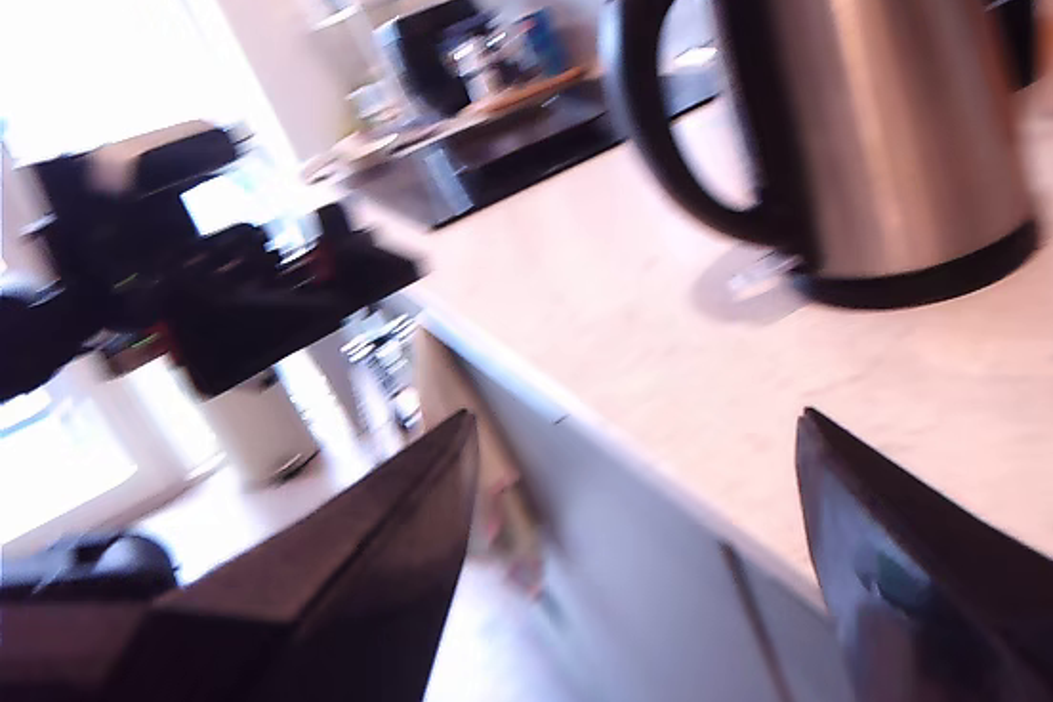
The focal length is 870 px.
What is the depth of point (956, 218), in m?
0.46
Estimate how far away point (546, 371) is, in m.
0.55
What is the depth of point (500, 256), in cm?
81.2
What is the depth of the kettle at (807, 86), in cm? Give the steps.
Actual span ≈ 20.4 cm
Edge pixels: (640, 150), (995, 15)
Apparent span = sqrt((995 - 640)^2 + (150 - 15)^2) = 380 px
Depth = focal length * actual span / apparent span = 870 * 20.4 / 380 = 46.7 cm
